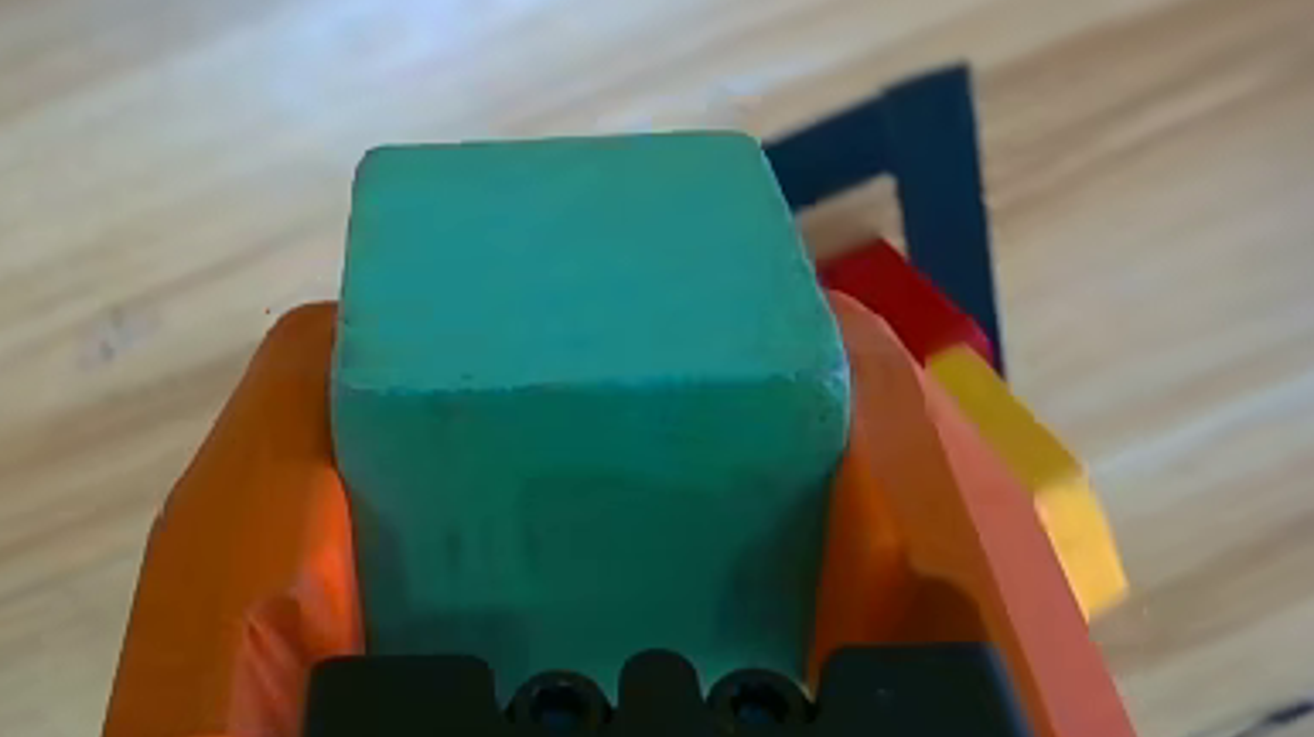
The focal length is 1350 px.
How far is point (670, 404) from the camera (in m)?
0.107
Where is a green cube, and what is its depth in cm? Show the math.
Position in the image: (588, 380)
Edges: (332, 422), (847, 405)
Size in the image = sqrt((847 - 332)**2 + (422 - 405)**2) = 515 px
True size ~ 4.1 cm
Depth = focal length * true size / size in the image = 1350 * 4.1 / 515 = 10.7 cm
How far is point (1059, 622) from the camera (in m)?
0.094
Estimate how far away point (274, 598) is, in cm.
9.7
